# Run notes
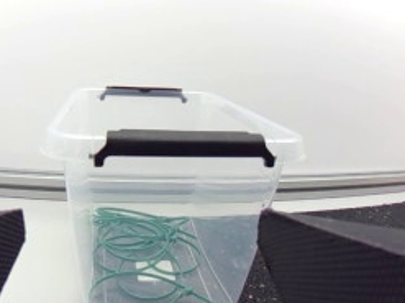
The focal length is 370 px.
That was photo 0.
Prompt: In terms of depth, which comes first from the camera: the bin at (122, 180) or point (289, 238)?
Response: Point (289, 238).

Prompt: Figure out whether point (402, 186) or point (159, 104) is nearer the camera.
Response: Point (159, 104).

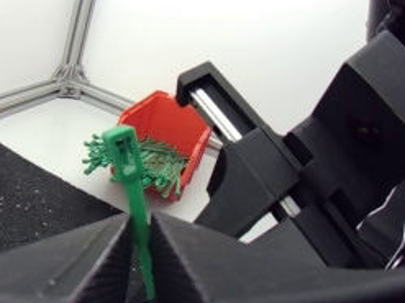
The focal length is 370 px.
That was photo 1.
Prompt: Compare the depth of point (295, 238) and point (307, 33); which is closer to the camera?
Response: Point (295, 238).

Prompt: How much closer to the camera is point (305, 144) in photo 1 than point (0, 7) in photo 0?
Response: 36.4 cm.

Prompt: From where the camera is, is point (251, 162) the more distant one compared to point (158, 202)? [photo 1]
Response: No.

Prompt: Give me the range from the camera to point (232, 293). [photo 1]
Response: 4.5 cm.

